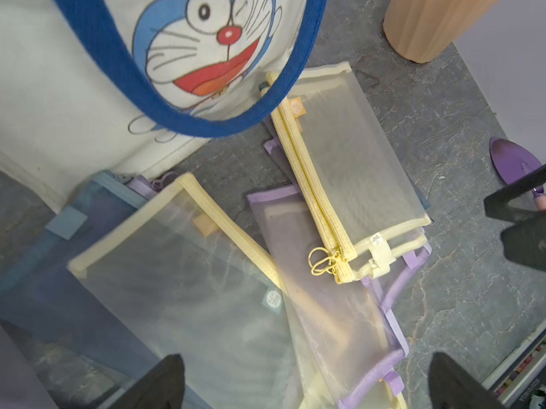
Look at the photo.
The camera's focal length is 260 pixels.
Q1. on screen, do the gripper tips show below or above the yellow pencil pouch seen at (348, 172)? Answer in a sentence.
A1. In the photo, the gripper tips are below the yellow pencil pouch seen at (348, 172).

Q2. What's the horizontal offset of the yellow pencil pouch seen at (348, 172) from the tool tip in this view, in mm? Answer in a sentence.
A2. Compared with the fingertips, the yellow pencil pouch seen at (348, 172) sits off to the side by 58 mm right.

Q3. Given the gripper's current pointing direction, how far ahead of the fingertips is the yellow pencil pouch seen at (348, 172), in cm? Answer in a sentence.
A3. In the pointing direction, the distance still to close between the jaws and the yellow pencil pouch seen at (348, 172) is 22.8 cm.

